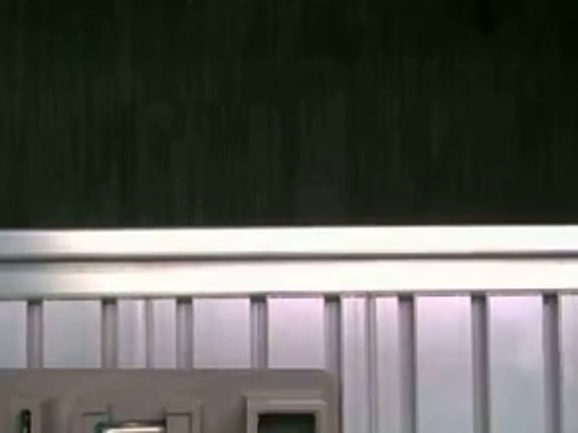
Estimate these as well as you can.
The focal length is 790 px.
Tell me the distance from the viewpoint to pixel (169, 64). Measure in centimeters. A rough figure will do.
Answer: 127 centimeters
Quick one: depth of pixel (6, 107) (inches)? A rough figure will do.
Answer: 49 inches
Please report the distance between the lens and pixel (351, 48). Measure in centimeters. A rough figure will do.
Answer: 129 centimeters
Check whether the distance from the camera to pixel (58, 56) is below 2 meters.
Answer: Yep
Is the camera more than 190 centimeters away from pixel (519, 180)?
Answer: Nope
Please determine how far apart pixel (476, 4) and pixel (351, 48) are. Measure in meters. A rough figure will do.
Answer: 0.22 meters
